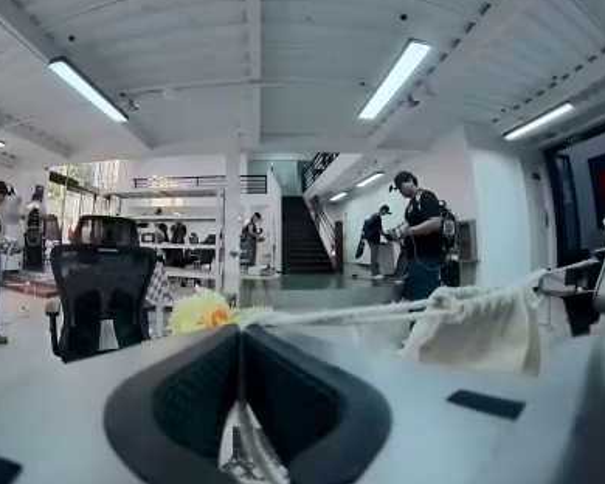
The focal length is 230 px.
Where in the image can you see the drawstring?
(380, 311)

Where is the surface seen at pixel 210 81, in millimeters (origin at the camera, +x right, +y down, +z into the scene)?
(-953, -1807, 2096)

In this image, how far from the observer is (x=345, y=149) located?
392.8cm

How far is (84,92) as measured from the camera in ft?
4.25

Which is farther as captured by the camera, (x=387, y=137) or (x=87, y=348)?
(x=387, y=137)

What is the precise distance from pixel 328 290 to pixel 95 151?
15.921 ft

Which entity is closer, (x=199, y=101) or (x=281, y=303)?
(x=199, y=101)

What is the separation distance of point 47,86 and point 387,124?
4714 mm

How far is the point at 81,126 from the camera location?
224.1cm

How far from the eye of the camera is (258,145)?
3.62 metres

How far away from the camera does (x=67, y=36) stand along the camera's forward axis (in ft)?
2.87

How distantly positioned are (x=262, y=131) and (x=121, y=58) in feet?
7.70

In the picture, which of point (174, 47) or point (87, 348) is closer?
point (87, 348)

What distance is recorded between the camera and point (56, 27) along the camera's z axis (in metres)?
0.73

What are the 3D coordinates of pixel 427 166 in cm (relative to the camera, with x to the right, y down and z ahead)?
(248.8, -138.0, 438.6)

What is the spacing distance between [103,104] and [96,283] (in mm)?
2090

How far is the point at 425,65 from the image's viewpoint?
216.2cm

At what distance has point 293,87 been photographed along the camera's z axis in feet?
8.03
